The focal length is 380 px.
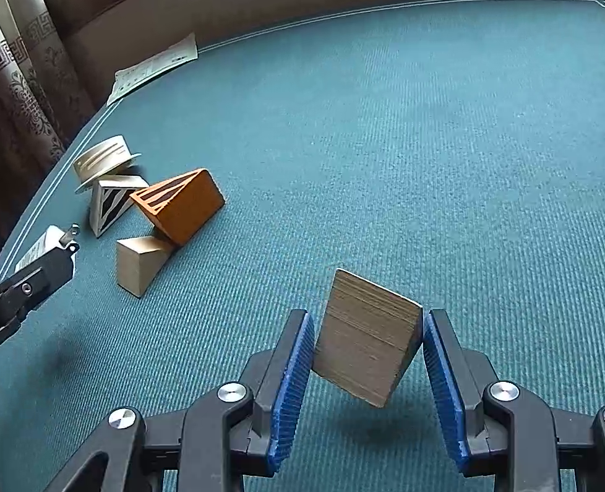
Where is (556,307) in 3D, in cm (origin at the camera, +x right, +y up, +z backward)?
(10.1, -2.7, -12.8)

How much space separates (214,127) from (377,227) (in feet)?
0.618

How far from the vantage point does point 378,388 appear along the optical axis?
109 millimetres

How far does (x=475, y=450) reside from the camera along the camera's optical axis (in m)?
0.061

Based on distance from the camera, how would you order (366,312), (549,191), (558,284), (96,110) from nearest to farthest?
(366,312) → (558,284) → (549,191) → (96,110)

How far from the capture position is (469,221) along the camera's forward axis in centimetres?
16.9

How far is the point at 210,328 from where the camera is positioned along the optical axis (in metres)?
0.181

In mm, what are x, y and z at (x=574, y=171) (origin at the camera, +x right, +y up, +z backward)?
(144, 39, -163)

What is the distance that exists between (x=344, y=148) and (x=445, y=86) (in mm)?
93

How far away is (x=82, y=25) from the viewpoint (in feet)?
1.796

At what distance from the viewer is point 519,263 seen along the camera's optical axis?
14.6 cm

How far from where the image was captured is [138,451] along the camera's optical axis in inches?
2.56

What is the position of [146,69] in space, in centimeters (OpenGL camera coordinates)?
(-24.0, 24.9, -48.3)

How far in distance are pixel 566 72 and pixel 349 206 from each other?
0.673ft

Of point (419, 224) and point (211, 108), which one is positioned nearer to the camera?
point (419, 224)

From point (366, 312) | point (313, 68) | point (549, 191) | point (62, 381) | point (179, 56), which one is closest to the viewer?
point (366, 312)

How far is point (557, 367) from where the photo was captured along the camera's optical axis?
114mm

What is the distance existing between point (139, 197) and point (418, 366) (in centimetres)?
18.3

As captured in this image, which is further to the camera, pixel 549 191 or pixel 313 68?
pixel 313 68

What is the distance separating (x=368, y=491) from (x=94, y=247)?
9.60 inches

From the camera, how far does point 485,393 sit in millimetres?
72

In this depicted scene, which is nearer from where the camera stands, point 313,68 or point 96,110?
point 313,68

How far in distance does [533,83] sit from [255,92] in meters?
0.236
